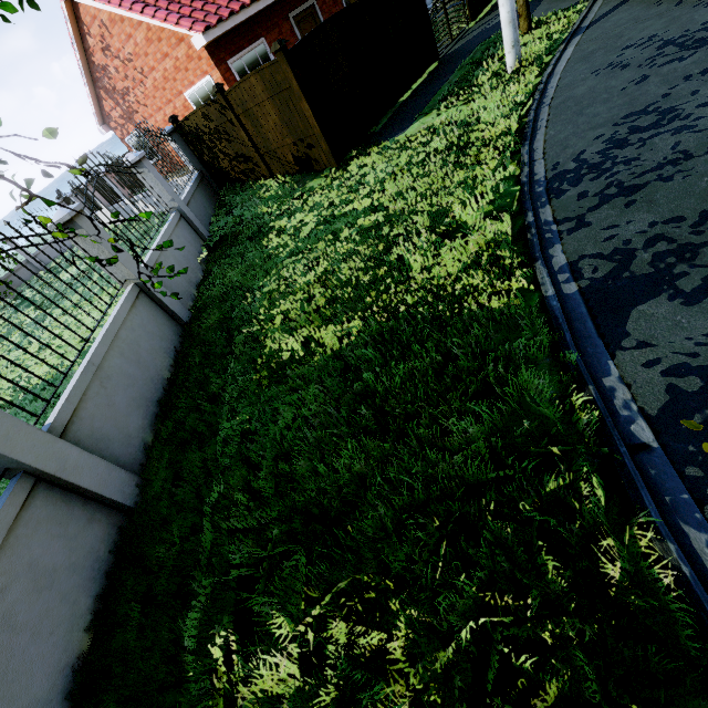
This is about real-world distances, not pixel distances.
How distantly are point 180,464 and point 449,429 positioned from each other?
326 centimetres

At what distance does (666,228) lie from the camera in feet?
11.3

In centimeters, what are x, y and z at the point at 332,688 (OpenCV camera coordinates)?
(-13, 195, 206)

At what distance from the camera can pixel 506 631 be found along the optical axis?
2.07 meters

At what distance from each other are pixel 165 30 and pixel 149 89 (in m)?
3.20

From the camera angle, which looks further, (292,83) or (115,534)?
(292,83)

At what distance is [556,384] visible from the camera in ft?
9.57

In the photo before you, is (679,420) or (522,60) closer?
(679,420)

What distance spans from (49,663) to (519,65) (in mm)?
11817

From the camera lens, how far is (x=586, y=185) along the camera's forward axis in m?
4.39

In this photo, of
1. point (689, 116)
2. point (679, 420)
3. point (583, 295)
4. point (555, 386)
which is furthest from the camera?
point (689, 116)

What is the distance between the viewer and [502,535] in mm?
2316

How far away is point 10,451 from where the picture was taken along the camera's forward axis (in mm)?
3346

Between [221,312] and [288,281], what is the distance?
1.46 m

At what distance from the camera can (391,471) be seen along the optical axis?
9.71 ft

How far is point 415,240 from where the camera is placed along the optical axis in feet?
17.0

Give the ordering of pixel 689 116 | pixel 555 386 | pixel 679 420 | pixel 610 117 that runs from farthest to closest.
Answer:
1. pixel 610 117
2. pixel 689 116
3. pixel 555 386
4. pixel 679 420

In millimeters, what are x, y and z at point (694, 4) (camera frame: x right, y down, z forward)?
(5916, -6070, 6156)

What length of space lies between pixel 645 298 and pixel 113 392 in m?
6.16

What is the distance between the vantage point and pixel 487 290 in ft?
12.7

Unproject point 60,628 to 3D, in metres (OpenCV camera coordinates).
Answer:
(-2.65, 2.48, 3.20)

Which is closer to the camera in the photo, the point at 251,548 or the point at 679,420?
the point at 679,420

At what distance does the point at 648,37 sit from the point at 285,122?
721 centimetres
